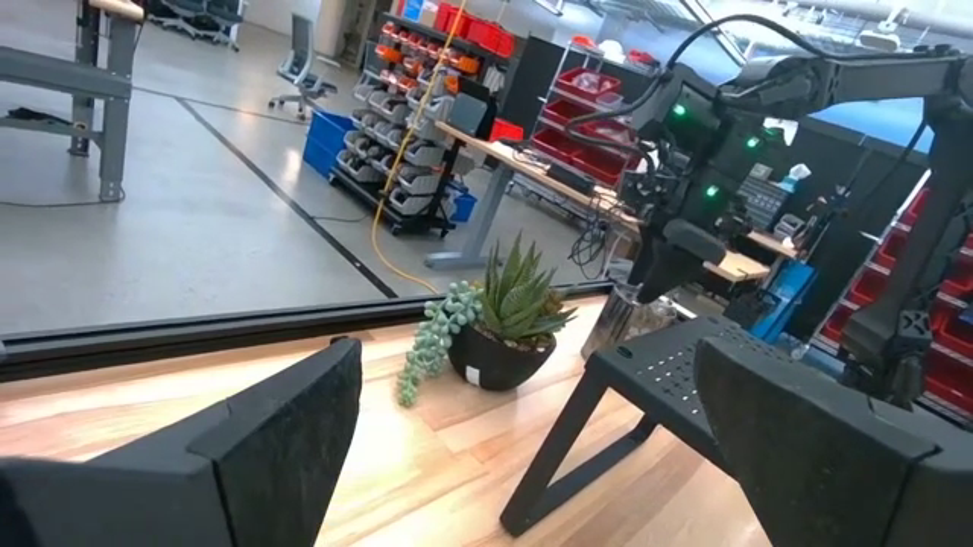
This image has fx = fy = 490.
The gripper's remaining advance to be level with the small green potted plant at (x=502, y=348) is 273 millimeters.
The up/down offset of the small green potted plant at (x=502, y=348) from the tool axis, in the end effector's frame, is 142 millimeters down.
